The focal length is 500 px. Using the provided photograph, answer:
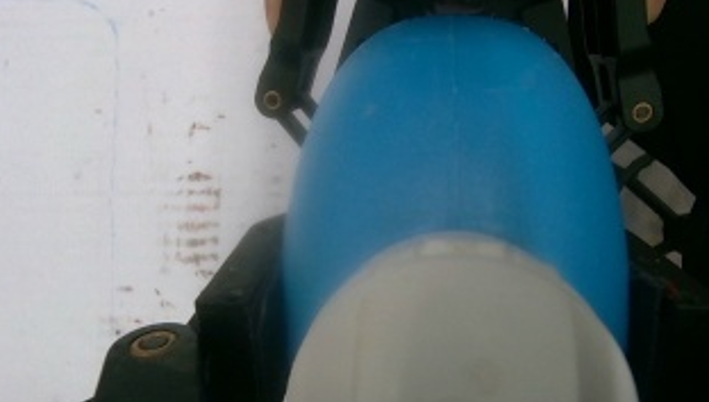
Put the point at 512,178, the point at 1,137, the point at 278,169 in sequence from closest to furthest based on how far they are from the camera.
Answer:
the point at 512,178, the point at 278,169, the point at 1,137

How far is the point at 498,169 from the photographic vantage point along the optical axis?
0.205ft

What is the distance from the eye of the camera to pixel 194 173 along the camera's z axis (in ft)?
1.135

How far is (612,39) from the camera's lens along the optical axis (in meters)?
0.118

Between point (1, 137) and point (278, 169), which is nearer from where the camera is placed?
point (278, 169)

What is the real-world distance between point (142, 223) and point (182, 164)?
5.1 centimetres

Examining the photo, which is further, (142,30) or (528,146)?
(142,30)

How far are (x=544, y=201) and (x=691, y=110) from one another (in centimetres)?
42.9

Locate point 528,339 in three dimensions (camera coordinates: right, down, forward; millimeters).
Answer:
(18, 15, 51)

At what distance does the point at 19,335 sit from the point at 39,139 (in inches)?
5.55

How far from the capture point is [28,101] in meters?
0.360

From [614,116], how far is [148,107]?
30.8 centimetres

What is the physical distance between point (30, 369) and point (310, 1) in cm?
36.8

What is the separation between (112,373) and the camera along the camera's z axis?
6.4cm

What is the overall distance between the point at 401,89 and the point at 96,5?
1.179 ft

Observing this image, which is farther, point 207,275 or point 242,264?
point 207,275

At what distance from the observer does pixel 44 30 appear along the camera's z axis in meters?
0.357

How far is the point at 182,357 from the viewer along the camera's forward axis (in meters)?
0.067

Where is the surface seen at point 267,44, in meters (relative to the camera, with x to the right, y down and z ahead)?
(-0.058, -0.105, 0.339)

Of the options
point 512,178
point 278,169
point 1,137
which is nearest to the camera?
point 512,178

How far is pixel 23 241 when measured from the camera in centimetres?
36.2

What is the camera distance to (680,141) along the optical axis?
415 millimetres

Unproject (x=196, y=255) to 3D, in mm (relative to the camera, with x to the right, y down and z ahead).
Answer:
(-108, 38, 347)
